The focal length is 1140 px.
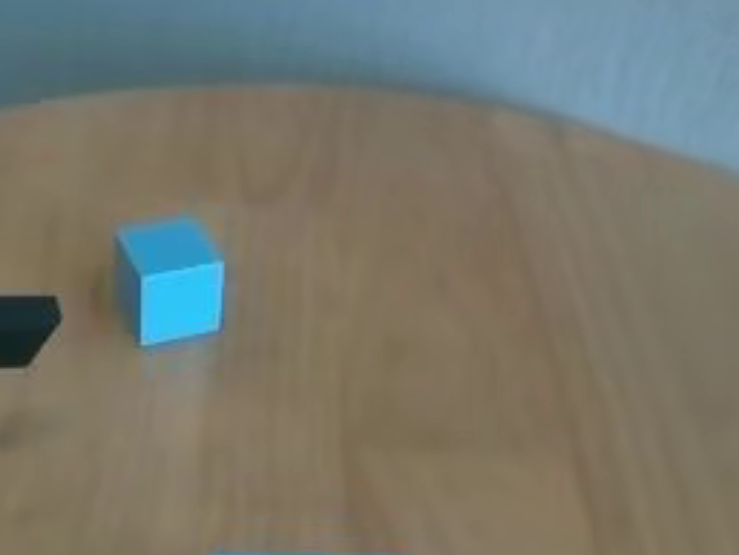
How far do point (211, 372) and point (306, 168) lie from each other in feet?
0.471

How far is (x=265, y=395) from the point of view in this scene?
0.383 meters

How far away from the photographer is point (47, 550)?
0.315 m

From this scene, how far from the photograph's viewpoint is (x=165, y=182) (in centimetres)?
48.0

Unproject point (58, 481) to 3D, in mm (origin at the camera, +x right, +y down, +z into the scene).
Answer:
(-95, 63, 337)

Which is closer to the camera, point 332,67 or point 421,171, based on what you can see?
point 421,171

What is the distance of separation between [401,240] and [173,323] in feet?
0.379

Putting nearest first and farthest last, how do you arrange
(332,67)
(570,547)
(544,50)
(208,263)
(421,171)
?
1. (570,547)
2. (208,263)
3. (421,171)
4. (544,50)
5. (332,67)

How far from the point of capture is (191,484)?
345mm

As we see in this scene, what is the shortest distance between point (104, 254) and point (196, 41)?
0.248 meters

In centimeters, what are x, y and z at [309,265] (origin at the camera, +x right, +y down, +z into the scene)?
(-2.4, -0.4, 44.6)

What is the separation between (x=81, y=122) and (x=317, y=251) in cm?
13.8

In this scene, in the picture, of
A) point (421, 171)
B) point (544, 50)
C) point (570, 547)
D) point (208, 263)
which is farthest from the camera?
point (544, 50)

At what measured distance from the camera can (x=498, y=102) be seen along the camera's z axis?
58.4 centimetres

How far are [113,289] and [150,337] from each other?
0.118 feet

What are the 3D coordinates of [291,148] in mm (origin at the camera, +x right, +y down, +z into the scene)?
(-36, -58, 516)

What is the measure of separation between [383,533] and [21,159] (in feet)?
0.800

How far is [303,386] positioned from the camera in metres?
0.390

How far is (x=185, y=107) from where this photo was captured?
533 mm

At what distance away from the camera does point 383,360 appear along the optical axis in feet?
1.331

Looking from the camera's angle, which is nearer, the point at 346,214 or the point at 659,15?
the point at 346,214

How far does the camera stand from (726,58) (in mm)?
526

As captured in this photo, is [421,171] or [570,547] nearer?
[570,547]
